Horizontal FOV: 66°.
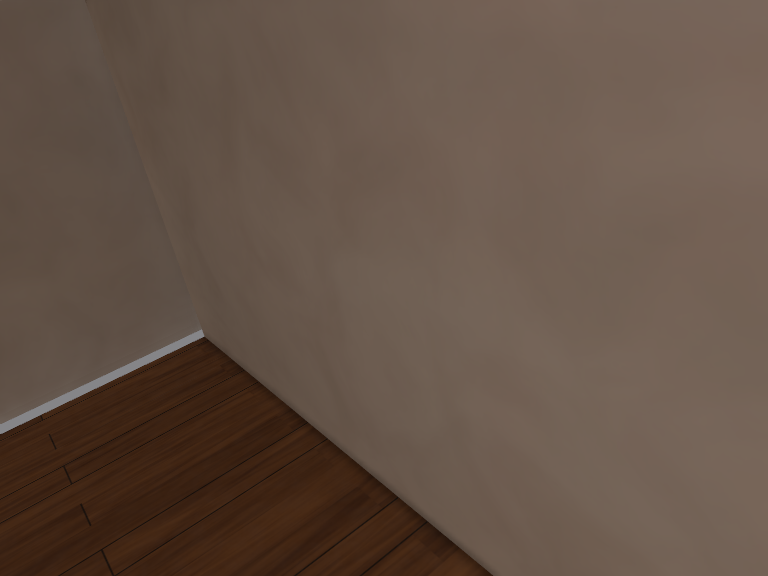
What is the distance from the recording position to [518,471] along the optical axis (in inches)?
48.68

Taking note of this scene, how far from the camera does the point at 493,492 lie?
135.1cm

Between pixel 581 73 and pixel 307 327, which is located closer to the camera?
pixel 581 73

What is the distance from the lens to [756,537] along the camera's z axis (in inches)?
32.92

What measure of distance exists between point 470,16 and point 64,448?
2208mm

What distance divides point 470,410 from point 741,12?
893 mm

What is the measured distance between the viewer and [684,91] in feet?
2.187

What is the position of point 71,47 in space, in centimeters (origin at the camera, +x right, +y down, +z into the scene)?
(-120.6, -92.8, 230.1)

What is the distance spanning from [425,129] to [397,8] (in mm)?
196

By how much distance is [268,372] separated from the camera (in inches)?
91.25

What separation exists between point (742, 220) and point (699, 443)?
0.346m

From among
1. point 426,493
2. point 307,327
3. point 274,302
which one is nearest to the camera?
point 426,493

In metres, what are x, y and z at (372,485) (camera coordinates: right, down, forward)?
(-0.036, 0.616, 1.860)

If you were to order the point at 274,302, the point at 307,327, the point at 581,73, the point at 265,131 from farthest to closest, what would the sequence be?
the point at 274,302
the point at 307,327
the point at 265,131
the point at 581,73

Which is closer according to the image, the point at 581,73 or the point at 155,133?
the point at 581,73

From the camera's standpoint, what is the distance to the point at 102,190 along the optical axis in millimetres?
2507

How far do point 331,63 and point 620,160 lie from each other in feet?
2.084

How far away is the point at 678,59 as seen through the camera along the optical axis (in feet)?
2.157

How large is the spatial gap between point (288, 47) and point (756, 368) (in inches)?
41.06

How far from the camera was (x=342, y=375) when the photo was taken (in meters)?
1.757

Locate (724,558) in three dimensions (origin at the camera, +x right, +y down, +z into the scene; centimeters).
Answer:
(51.2, 40.7, 89.8)

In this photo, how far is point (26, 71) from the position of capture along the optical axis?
7.324ft

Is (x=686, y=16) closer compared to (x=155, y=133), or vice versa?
(x=686, y=16)
